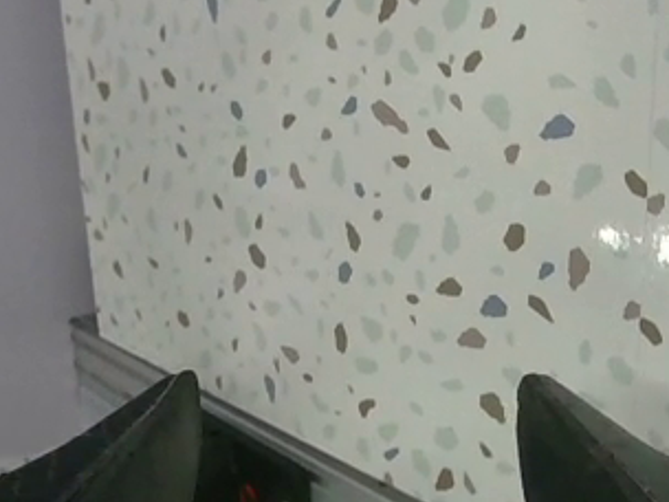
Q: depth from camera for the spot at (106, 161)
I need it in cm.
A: 78.4 centimeters
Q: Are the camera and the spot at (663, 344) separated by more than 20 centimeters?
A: yep
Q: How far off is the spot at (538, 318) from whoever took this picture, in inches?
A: 17.1 inches
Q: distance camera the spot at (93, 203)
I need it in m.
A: 0.822 meters
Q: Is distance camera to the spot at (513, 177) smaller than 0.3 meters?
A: nope
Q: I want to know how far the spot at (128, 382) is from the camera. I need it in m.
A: 0.822 meters
